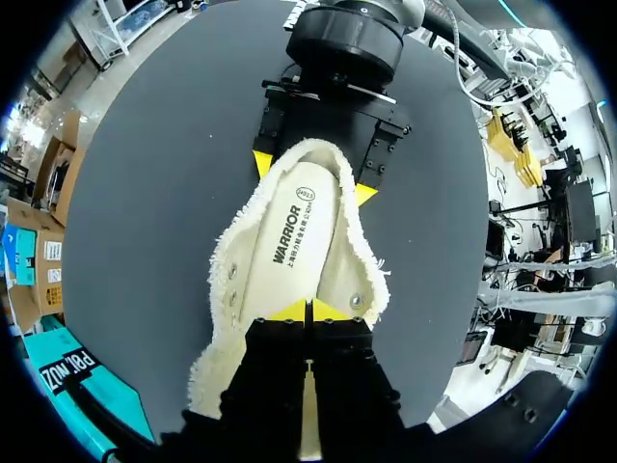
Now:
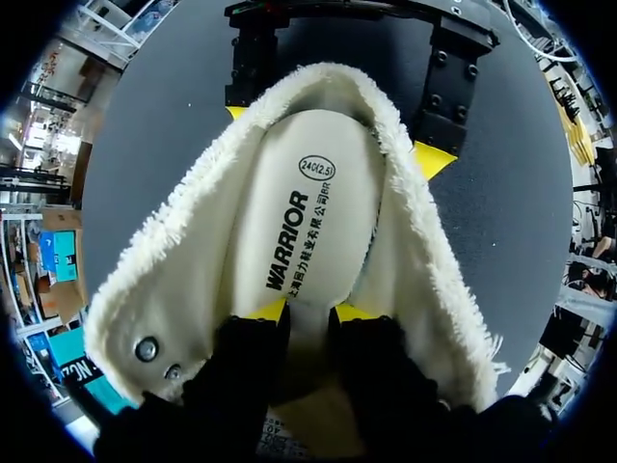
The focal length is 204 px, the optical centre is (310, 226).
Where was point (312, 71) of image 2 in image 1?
[312, 143]
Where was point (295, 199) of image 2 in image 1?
[293, 209]
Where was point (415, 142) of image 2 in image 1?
[357, 184]
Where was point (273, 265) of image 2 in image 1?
[278, 247]
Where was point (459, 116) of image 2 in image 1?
[380, 171]
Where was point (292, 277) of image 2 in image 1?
[290, 254]
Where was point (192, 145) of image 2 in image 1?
[213, 168]
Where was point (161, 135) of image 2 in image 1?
[181, 154]
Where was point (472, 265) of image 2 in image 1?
[395, 253]
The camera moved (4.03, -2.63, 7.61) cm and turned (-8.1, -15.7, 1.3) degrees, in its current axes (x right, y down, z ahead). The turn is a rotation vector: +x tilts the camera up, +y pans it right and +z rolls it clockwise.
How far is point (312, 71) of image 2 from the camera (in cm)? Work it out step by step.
Same point in image 1: (312, 143)
Lens distortion: too large to triangulate
Estimated depth ≈ 7.1 cm
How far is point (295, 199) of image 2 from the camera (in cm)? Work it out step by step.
Same point in image 1: (293, 209)
Lens distortion: small
Corrected for the turn = (293, 209) rotated by (8.1, 15.7, -1.3) degrees = (349, 179)
Parallax in x = 349 − 295 = 54 px
Pixels from centre = 349 − 310 = 39 px
Depth = (focal length × move right − pixels from centre × move ahead) ÷ parallax = (204 × 4.03 − 39 × 7.61) ÷ 54 = (822.12 − 296.79) ÷ 54 = 525.33 ÷ 54 = 9.7 cm
